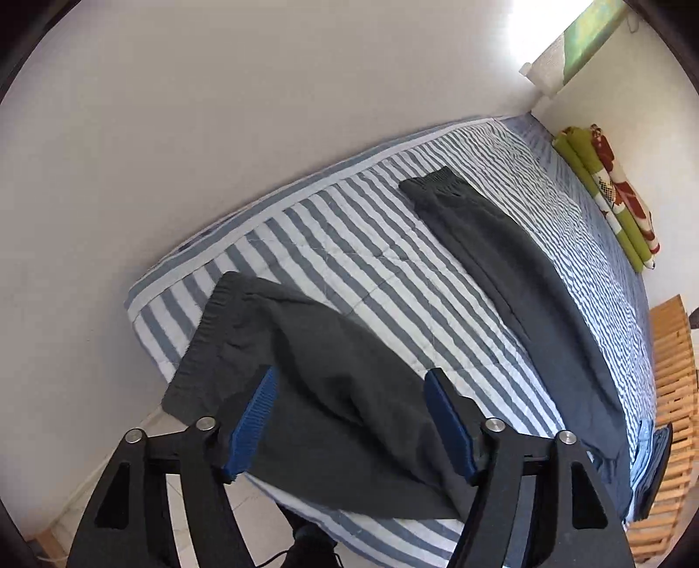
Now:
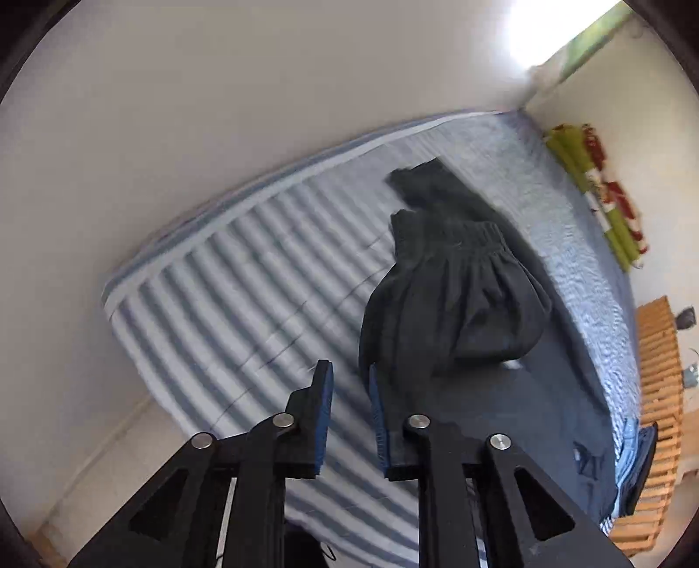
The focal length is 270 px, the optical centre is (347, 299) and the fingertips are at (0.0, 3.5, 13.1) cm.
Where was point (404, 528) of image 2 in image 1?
[418, 528]
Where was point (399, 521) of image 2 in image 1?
[412, 521]
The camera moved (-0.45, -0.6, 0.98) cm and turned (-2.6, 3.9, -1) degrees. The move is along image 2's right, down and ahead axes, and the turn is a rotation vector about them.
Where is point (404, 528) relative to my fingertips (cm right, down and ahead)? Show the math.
In image 1: (418, 528)
Lens distortion: too large to triangulate
Depth by eye ≈ 14.4 cm
Right of the camera ≈ 4.2 cm
Down from the camera ≈ 17.1 cm
From the fingertips = (right, down, depth) - fingertips = (4.2, 17.1, 14.4) - (0.0, 3.5, 13.1) = (4.2, 13.6, 1.3) cm
Is that point where the fingertips would close? no
